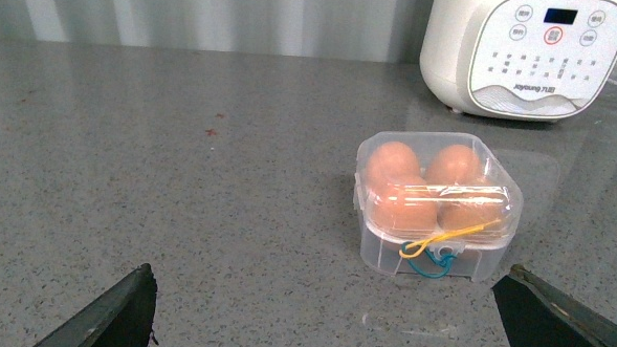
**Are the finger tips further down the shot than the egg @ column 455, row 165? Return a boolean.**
true

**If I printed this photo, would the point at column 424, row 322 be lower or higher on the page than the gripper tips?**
lower

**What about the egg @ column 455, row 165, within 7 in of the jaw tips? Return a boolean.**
false

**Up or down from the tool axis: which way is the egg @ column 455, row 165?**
down

